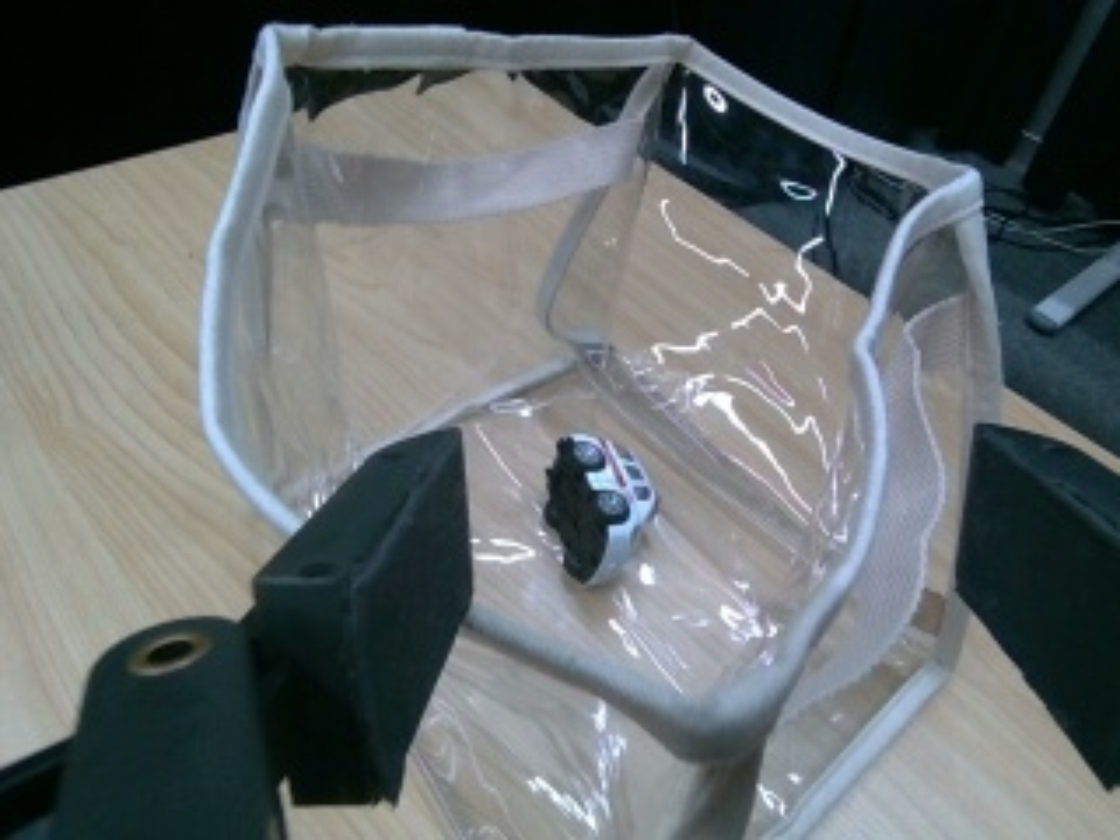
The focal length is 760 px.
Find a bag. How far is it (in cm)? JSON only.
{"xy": [750, 232], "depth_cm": 52.9}
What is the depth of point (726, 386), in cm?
42.5
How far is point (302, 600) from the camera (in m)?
0.063
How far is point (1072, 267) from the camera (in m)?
1.703
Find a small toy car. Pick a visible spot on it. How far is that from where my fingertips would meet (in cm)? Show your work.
Where the fingertips would meet: pixel (713, 463), depth ≈ 11.2 cm
Small toy car: pixel (600, 491), depth ≈ 31.0 cm
Forward = object depth − fingertip depth = 31.0 − 11.2 = 19.8 cm
Right of the fingertips ≈ -3.0 cm
Down from the fingertips ≈ 2.3 cm
Distance = √(forward² + right² + down²) = √(19.8² + (-3.0)² + 2.3²) = 20.2 cm
